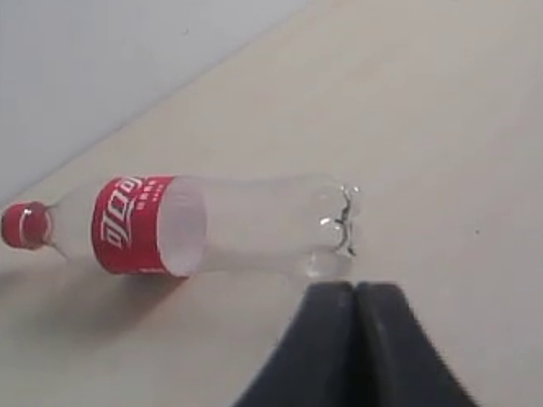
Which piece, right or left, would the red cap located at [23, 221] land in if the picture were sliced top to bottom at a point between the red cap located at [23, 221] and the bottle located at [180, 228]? Left.
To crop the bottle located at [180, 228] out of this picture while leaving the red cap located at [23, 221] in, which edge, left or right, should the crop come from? Right.
